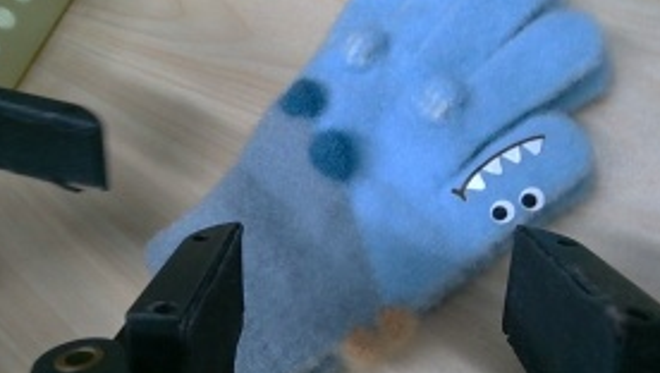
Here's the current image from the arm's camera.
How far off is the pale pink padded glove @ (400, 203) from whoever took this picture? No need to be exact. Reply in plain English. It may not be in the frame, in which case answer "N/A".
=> N/A
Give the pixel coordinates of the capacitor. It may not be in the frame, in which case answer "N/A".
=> N/A
